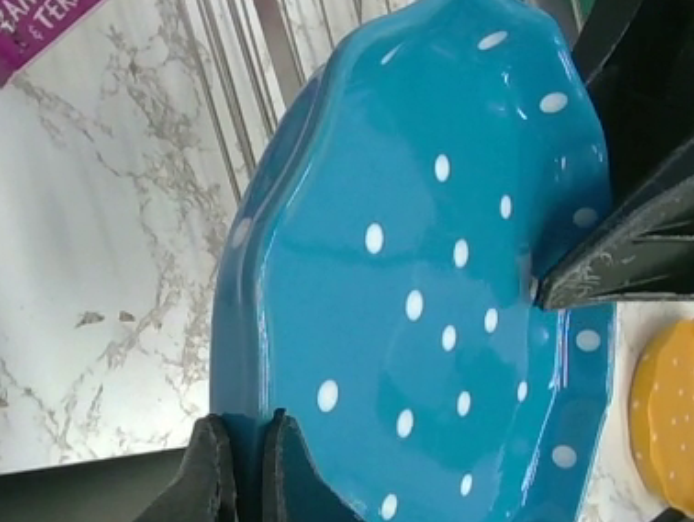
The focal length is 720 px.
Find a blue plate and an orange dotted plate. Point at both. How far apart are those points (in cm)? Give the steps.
Blue plate: pixel (436, 168), depth: about 19.9 cm
Orange dotted plate: pixel (683, 397), depth: about 71.4 cm
Offset across the image: about 39.0 cm
Depth offset = 71.4 - 19.9 = 51.5 cm
Total distance = sqrt(offset across the image^2 + depth offset^2) = sqrt(39.0^2 + 51.5^2) = 64.6 cm
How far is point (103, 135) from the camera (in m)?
0.38
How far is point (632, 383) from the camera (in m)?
0.68
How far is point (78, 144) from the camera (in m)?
0.37
